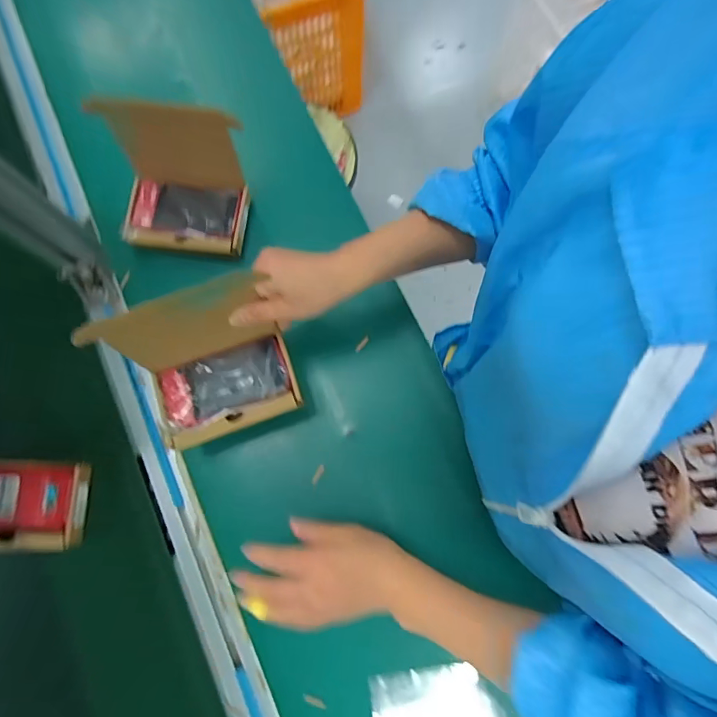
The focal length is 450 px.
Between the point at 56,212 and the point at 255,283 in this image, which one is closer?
the point at 255,283

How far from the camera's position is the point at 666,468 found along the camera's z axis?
0.186m

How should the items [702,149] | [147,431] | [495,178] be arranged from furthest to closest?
[147,431] → [495,178] → [702,149]

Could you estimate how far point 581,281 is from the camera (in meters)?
0.215

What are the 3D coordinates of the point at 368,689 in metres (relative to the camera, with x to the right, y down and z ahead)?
(0.010, 0.323, 0.435)

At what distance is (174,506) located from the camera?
1.584 ft

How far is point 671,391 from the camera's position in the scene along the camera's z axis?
16.8cm

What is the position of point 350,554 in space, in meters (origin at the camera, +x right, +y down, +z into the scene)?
(-0.007, 0.167, 0.379)

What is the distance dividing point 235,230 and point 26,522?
0.383 m

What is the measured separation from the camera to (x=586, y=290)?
0.696 ft

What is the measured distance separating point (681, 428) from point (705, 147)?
0.336 feet

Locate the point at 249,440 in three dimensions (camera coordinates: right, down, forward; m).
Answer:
(-0.121, 0.090, 0.492)

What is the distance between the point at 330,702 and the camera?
1.417 ft

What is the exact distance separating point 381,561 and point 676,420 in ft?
0.895

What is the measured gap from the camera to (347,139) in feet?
3.232

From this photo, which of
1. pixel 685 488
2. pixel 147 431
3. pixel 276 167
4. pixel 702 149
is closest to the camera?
pixel 702 149

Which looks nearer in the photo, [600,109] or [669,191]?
[669,191]

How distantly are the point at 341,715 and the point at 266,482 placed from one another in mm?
231

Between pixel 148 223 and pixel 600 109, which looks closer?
pixel 600 109

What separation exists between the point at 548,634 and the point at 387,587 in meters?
0.123

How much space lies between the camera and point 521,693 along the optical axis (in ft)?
1.007

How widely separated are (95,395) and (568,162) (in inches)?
23.93

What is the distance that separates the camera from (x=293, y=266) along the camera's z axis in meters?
0.373
